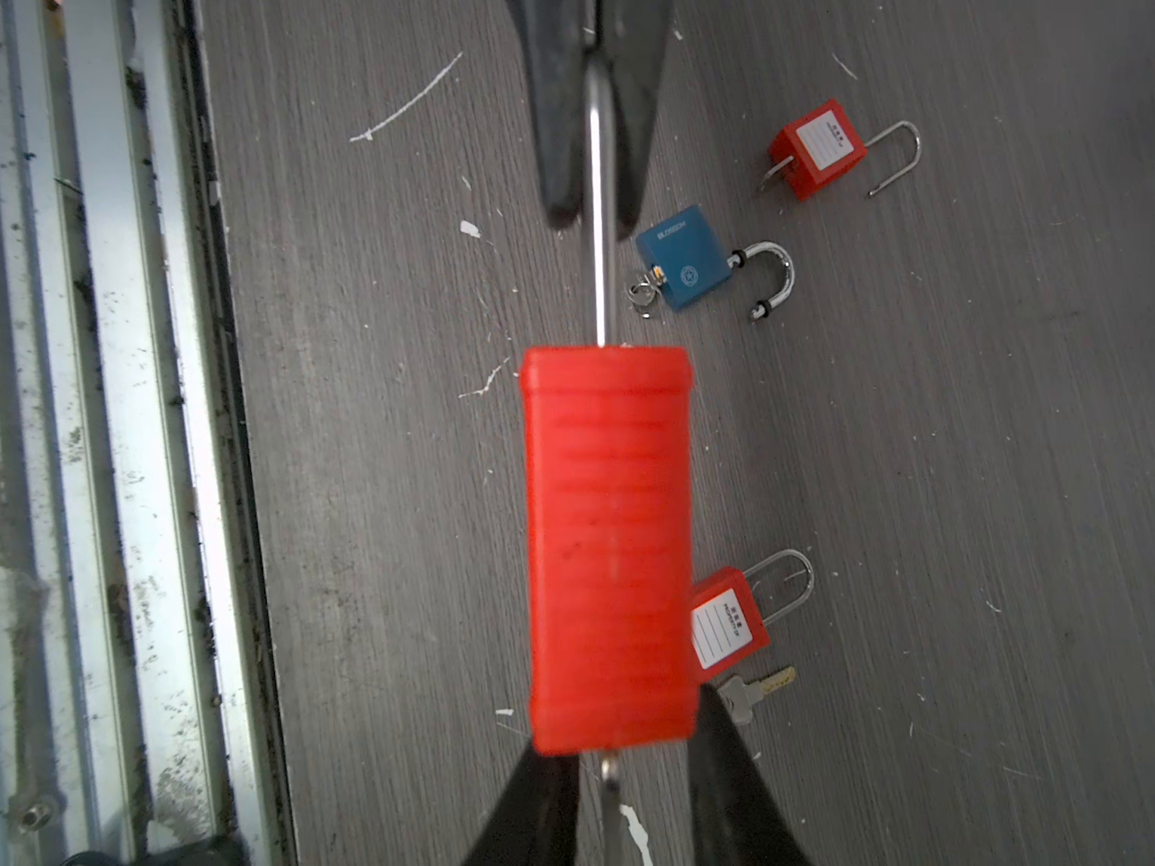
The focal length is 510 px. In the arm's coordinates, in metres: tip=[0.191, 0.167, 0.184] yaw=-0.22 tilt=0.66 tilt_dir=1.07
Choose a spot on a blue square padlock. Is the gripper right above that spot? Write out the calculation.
Blue square padlock: at (683, 255)
Where the gripper would land: (561, 579)
Offset right in the image ≈ 0.062 m
Offset up in the image ≈ 0.166 m
Image right, in the arm's axes = (cos(yaw), sin(yaw)) = (cos(-0.22), sin(-0.22)) = (0.976, -0.218)
Image up, in the arm's axes = (-sin(yaw), cos(yaw)) = (0.218, 0.976)
Move = offset right × image right + offset up × image up = 0.062 × (0.976, -0.218) + 0.166 × (0.218, 0.976) = (0.097, 0.148) m
New position = tip + move = (0.191, 0.167) + (0.097, 0.148) = (0.288, 0.315) m
Length of the move = √(0.097² + 0.148²) = 0.177 m
Lined up (within 0.02 m)? 0.177 ≥ 0.02, so no
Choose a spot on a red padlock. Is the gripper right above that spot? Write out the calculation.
Red padlock: at (819, 148)
Where the gripper would land: (561, 579)
Offset right in the image ≈ 0.147 m
Offset up in the image ≈ 0.234 m
Image right, in the arm's axes = (cos(yaw), sin(yaw)) = (cos(-0.22), sin(-0.22)) = (0.976, -0.218)
Image up, in the arm's axes = (-sin(yaw), cos(yaw)) = (0.218, 0.976)
Move = offset right × image right + offset up × image up = 0.147 × (0.976, -0.218) + 0.234 × (0.218, 0.976) = (0.194, 0.196) m
New position = tip + move = (0.191, 0.167) + (0.194, 0.196) = (0.385, 0.363) m
Length of the move = √(0.194² + 0.196²) = 0.276 m
Lined up (within 0.02 m)? 0.276 ≥ 0.02, so no
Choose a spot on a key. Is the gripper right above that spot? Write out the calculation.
Key: at (739, 691)
Where the gripper would land: (561, 579)
Offset right in the image ≈ 0.097 m
Offset up in the image ≈ -0.058 m
Image right, in the arm's axes = (cos(yaw), sin(yaw)) = (cos(-0.22), sin(-0.22)) = (0.976, -0.218)
Image up, in the arm's axes = (-sin(yaw), cos(yaw)) = (0.218, 0.976)
Move = offset right × image right + offset up × image up = 0.097 × (0.976, -0.218) + (-0.058) × (0.218, 0.976) = (0.082, -0.078) m
New position = tip + move = (0.191, 0.167) + (0.082, -0.078) = (0.273, 0.089) m
Length of the move = √(0.082² + (-0.078)²) = 0.113 m
Lined up (within 0.02 m)? 0.113 ≥ 0.02, so no
